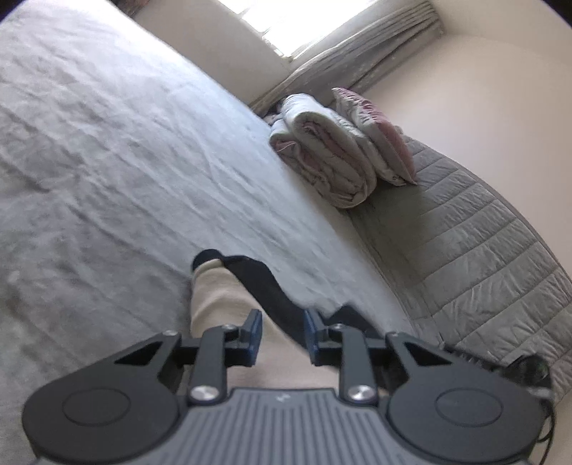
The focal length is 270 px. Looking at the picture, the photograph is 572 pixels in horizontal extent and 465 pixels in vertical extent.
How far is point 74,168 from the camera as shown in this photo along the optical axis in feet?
0.614

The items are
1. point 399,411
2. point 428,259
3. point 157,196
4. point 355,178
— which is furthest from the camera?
point 355,178

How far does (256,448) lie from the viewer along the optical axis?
43mm

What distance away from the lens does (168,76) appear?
0.608 m

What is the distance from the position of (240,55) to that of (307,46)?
60.8 cm

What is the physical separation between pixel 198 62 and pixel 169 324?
7.796ft

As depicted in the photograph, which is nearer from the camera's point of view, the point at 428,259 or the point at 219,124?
the point at 219,124

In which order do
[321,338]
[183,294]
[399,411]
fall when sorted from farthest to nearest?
[183,294] → [321,338] → [399,411]

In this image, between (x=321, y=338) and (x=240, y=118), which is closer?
(x=321, y=338)

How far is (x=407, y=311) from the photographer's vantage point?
31.96 inches

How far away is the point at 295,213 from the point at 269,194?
87mm

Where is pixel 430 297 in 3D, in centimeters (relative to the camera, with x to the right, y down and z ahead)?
(50.7, 15.4, 80.7)

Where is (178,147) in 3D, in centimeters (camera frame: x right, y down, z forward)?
(-16.8, -16.9, 38.7)

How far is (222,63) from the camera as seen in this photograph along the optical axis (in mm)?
1824

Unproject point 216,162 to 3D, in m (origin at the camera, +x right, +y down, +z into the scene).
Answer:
(-0.123, -0.169, 0.471)

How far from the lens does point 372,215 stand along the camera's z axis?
116.0cm

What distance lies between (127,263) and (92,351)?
0.263 ft

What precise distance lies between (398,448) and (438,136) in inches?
66.99

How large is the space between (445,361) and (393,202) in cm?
119.9

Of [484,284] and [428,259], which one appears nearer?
[484,284]

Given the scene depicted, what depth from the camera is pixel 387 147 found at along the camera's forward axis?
1026mm

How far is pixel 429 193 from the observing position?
1070 mm

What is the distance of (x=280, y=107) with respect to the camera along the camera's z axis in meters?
1.948
